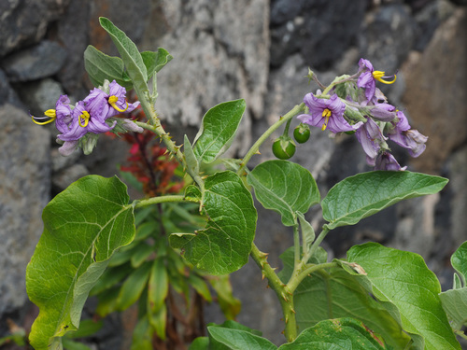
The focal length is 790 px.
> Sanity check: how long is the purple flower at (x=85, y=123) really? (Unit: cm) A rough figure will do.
At full length, the purple flower at (x=85, y=123) measures close to 3 cm.
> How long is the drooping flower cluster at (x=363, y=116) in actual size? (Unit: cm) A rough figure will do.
From one end to the other, the drooping flower cluster at (x=363, y=116) is roughly 7 cm.
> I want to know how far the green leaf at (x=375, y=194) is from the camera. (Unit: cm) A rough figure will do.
The camera is separated from the green leaf at (x=375, y=194) by 44 cm.
